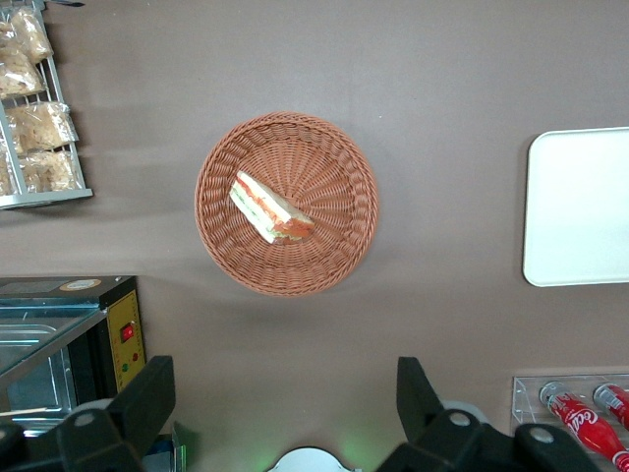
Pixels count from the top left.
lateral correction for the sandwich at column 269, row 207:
Left.
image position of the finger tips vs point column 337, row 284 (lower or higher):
Lower.
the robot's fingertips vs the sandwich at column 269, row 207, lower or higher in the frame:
Lower.
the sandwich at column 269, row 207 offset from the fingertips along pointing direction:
40.3 cm.
